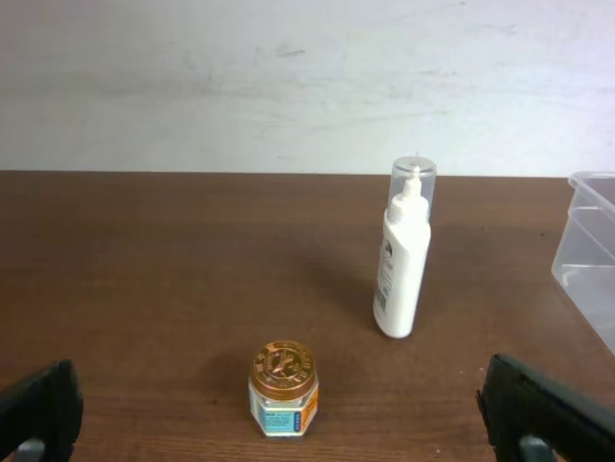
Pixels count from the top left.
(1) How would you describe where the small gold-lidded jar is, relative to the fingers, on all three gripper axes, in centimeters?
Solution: left by 0.3 cm, then down by 11.9 cm, then forward by 11.2 cm
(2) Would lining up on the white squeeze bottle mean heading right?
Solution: yep
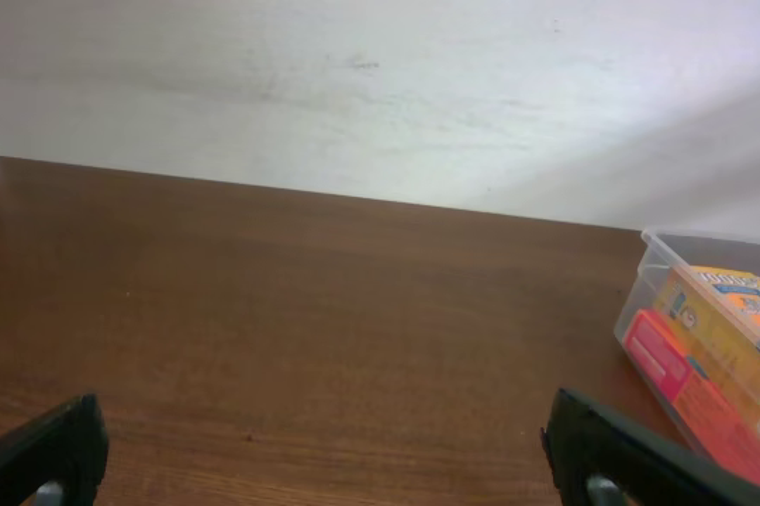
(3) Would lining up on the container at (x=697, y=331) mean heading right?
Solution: yep
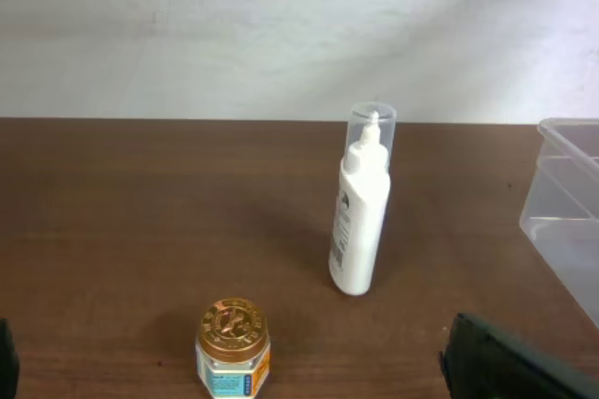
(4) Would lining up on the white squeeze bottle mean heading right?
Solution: yep
